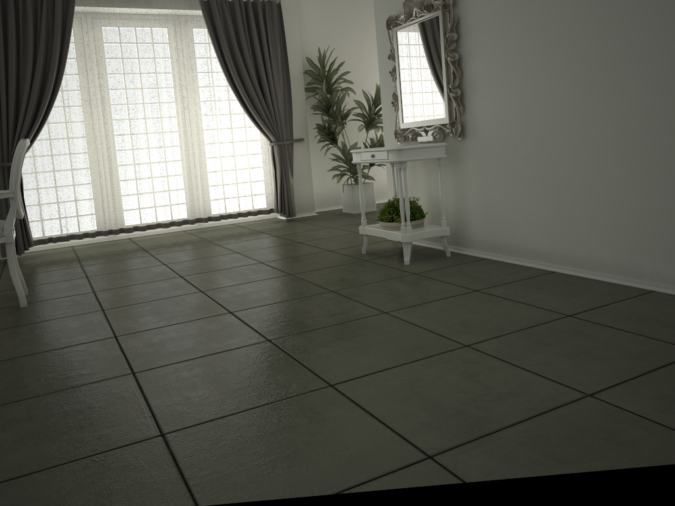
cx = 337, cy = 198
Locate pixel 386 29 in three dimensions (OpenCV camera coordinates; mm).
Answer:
(402, -1376, 4762)

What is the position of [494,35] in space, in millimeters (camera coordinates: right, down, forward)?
(997, -1028, 3689)

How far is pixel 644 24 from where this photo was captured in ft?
9.19

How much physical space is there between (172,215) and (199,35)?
2047 mm

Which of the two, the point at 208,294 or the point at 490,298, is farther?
the point at 208,294

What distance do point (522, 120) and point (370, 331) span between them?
1.73 meters

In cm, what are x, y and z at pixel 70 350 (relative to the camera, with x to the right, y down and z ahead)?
(-124, 71, 270)

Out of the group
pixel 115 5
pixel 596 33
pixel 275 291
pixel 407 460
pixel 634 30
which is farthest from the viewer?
pixel 115 5

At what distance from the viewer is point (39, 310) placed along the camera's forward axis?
3530mm

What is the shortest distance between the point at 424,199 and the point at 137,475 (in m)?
3.31

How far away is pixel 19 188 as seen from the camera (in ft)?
13.1

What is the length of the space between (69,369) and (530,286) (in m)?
2.29

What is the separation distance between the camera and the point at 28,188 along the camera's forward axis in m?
5.80

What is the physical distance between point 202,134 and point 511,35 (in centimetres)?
407

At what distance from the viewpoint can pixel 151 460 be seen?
165 centimetres

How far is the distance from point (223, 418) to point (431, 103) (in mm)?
2940

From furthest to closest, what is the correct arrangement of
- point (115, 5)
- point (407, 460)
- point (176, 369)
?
point (115, 5) → point (176, 369) → point (407, 460)

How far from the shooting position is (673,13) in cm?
267

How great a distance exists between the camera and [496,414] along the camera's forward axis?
5.74ft

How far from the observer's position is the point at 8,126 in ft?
18.5

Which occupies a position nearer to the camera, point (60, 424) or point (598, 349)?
point (60, 424)

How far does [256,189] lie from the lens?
22.6 ft

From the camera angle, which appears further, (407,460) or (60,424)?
(60,424)
